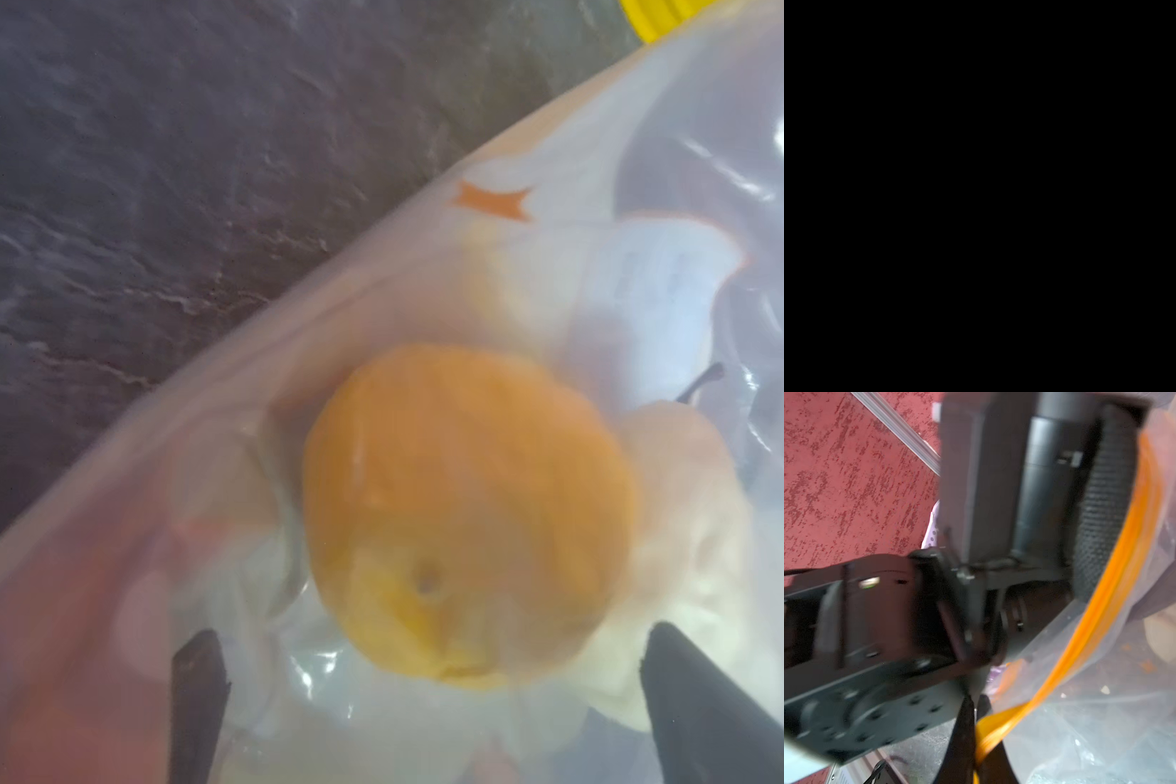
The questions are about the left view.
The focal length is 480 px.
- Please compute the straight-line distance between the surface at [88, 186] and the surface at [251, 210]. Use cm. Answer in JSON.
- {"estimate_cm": 3.0}
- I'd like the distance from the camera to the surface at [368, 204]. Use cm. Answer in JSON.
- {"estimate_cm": 12.8}
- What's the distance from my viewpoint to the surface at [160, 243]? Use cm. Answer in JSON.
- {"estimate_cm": 10.4}
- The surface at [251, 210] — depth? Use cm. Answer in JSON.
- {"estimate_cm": 11.3}
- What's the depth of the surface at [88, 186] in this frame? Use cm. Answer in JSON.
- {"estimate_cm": 9.7}
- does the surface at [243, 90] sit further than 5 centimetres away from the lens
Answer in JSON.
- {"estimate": true}
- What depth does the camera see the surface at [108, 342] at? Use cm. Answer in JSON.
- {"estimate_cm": 10.2}
